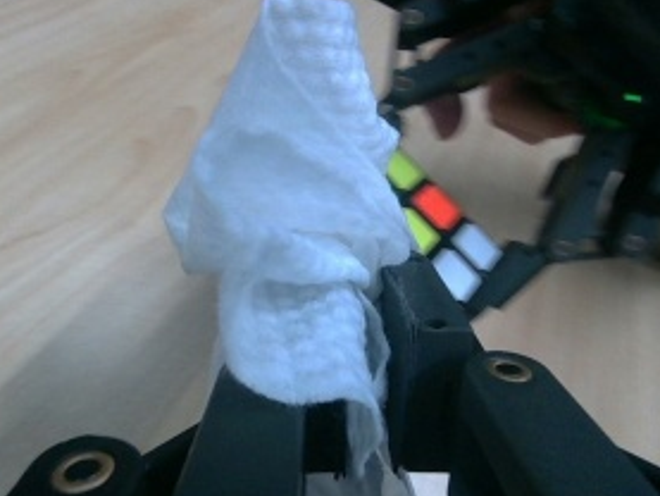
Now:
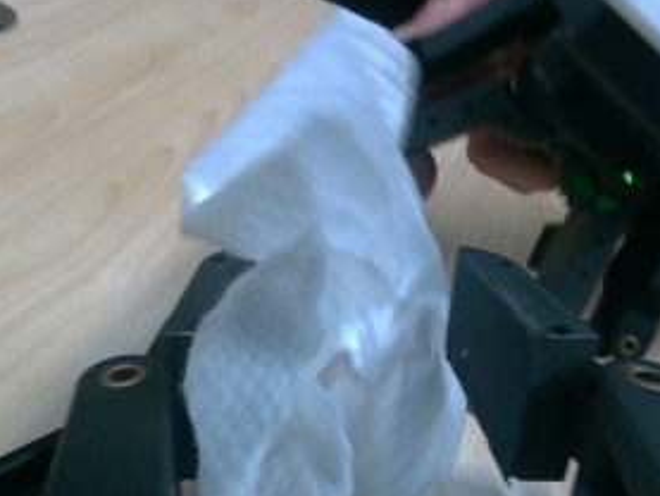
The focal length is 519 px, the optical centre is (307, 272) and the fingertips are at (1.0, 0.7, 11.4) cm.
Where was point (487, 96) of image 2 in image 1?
[515, 34]
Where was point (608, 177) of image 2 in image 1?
[615, 100]
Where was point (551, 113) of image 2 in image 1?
[569, 47]
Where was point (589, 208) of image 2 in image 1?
[597, 131]
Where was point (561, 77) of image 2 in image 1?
[579, 14]
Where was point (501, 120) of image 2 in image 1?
[525, 57]
